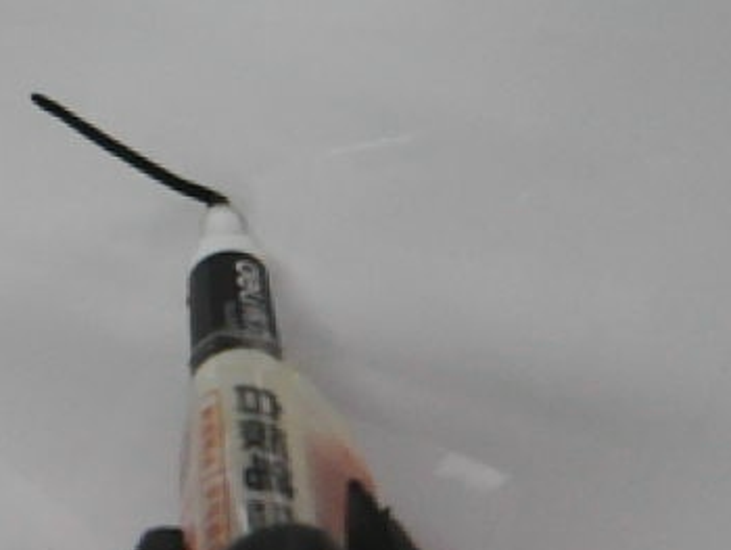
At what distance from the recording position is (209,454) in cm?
13.5

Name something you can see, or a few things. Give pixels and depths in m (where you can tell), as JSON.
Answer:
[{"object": "marker", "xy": [239, 413], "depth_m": 0.144}, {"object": "stroke", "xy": [124, 153]}]

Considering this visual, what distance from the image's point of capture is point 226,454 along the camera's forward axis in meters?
0.134

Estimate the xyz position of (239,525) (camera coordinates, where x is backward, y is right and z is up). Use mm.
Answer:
(-121, -15, -30)

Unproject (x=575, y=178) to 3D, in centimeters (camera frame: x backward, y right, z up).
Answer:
(-20.7, 4.1, 1.9)

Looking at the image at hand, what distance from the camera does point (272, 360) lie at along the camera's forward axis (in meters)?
0.162

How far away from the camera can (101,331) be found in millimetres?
238

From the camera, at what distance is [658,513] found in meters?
0.211

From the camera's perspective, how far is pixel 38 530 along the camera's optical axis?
0.817ft

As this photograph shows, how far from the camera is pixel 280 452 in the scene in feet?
0.455

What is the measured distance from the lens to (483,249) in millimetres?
212
